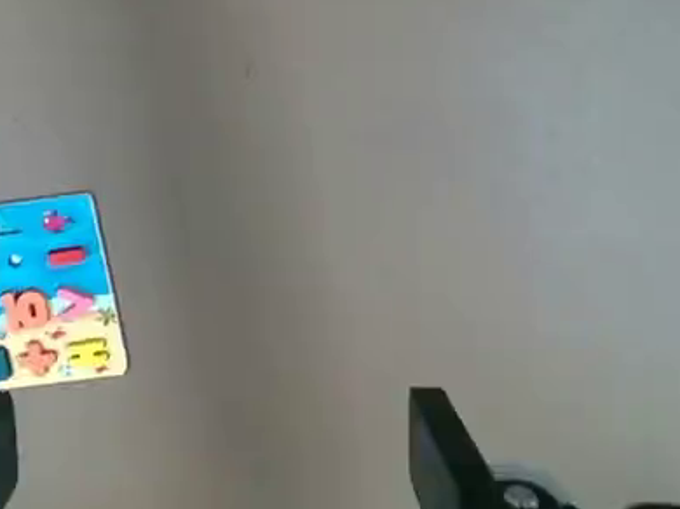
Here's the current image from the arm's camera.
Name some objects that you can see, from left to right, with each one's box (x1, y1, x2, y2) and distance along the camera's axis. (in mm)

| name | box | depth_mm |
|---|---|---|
| colorful shape piece | [17, 340, 58, 377] | 632 |
| colorful shape piece | [47, 246, 87, 268] | 606 |
| colorful shape piece | [58, 288, 96, 321] | 617 |
| colorful shape piece | [68, 338, 110, 370] | 629 |

